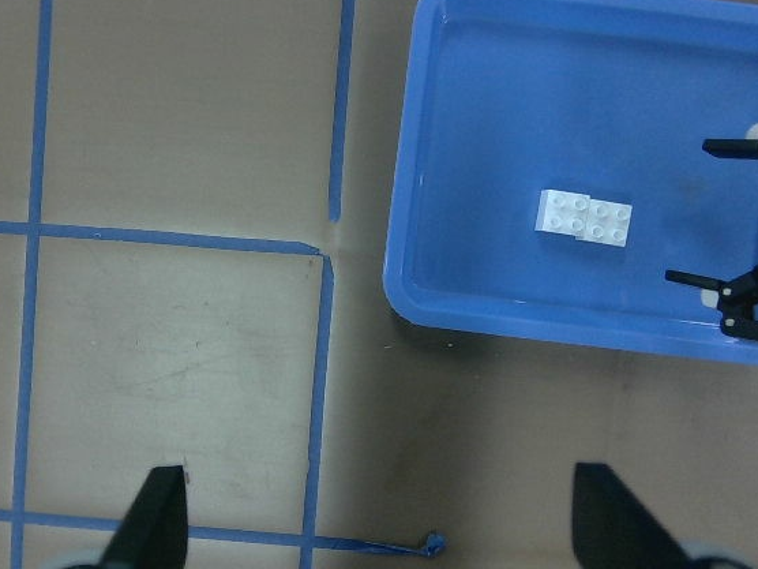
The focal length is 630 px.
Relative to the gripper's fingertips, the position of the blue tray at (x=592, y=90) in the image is higher.
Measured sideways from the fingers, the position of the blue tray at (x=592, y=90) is 19 centimetres right.
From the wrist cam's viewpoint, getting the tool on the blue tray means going up.
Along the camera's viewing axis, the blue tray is 50 centimetres out.
